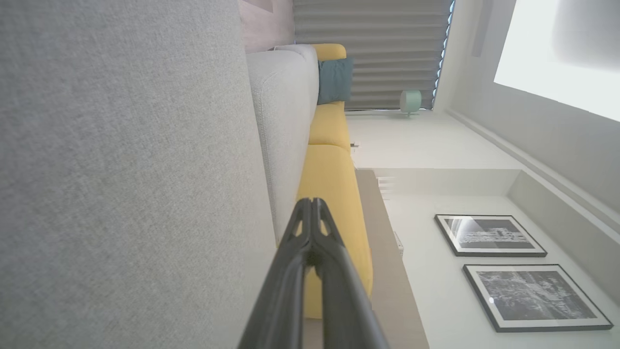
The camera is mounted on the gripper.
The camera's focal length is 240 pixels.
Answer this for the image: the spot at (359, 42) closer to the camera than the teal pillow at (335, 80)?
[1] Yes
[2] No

[2] No

